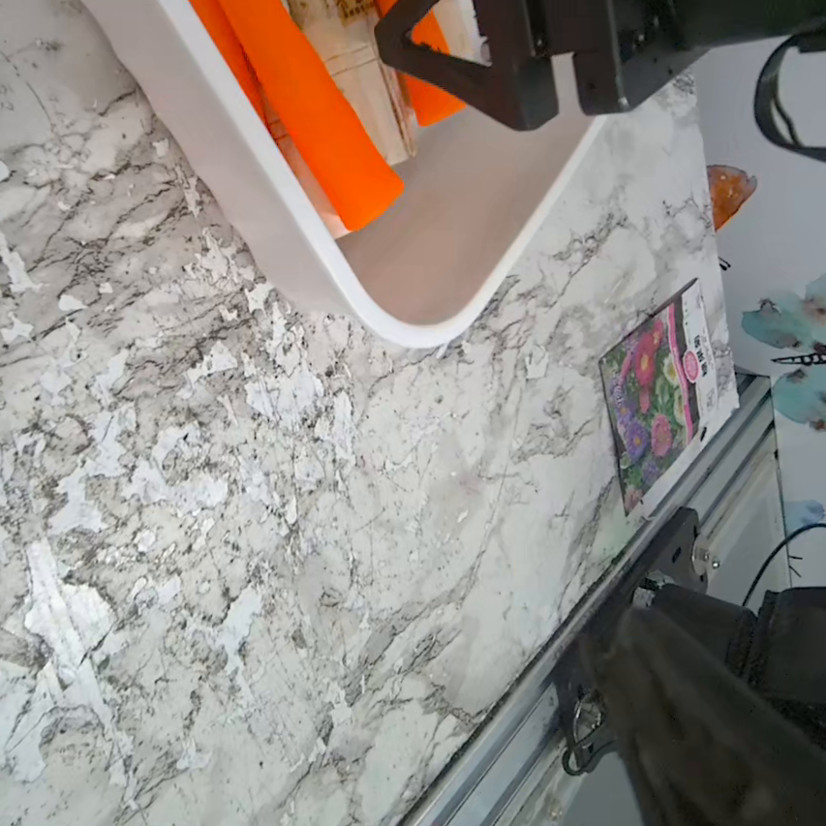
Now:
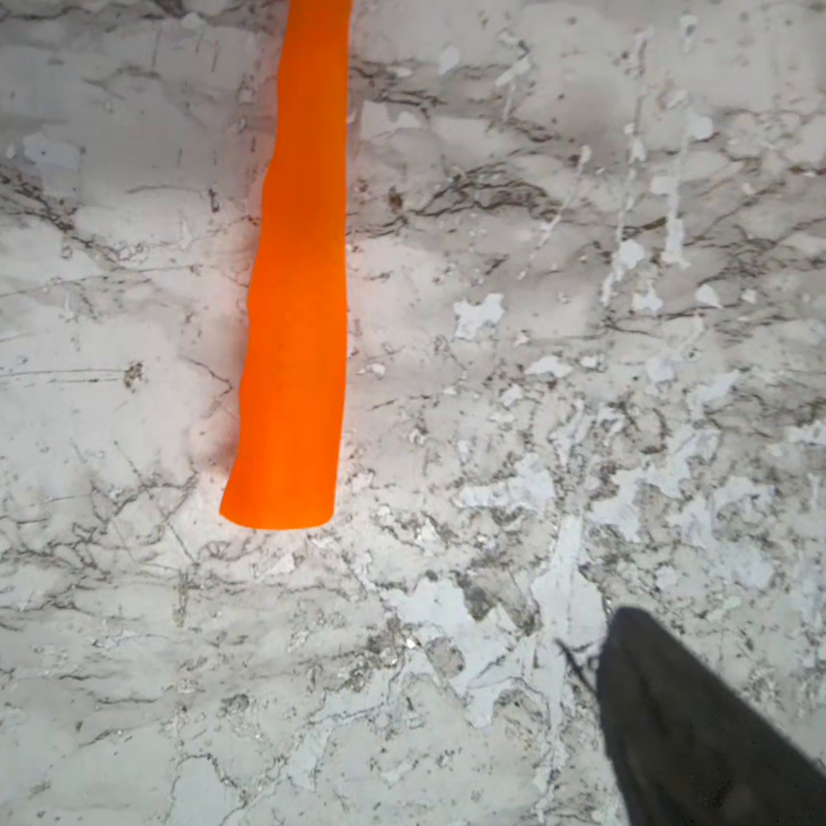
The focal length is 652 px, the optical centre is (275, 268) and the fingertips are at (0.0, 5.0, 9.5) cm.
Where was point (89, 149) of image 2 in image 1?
out of view
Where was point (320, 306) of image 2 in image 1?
out of view
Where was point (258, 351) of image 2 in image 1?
out of view
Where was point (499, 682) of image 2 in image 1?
[35, 726]
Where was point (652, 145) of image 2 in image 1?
out of view
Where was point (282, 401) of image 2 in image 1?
out of view
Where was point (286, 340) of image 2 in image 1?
out of view
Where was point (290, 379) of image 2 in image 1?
out of view
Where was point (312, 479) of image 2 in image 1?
out of view
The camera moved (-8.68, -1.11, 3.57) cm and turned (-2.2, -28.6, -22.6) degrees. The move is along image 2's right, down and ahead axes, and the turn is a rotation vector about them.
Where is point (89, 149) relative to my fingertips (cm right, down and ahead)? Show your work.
In image 1: out of view, so can't triangulate
Depth by eye ~ 17.4 cm
Right of the camera ~ -5.0 cm
Down from the camera ~ -3.0 cm
From the fingertips = (right, down, depth) - fingertips = (-5.0, -3.0, 17.4) - (0.0, 5.0, 9.5) = (-5.0, -8.0, 7.9) cm
Between the fingers? no
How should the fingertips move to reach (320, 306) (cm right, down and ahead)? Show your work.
In image 1: out of view, so can't triangulate
Depth by eye ~ 17.1 cm
Right of the camera = (x - centre x) * depth / focal length = (320 - 275) * 17.1 / 652 = 1.2 cm
Down from the camera = (y - centre y) * depth / focal length = (306 - 268) * 17.1 / 652 = 1.0 cm
From the fingertips = (right, down, depth) - fingertips = (1.2, 1.0, 17.1) - (0.0, 5.0, 9.5) = (1.2, -4.0, 7.6) cm
Between the fingers? no
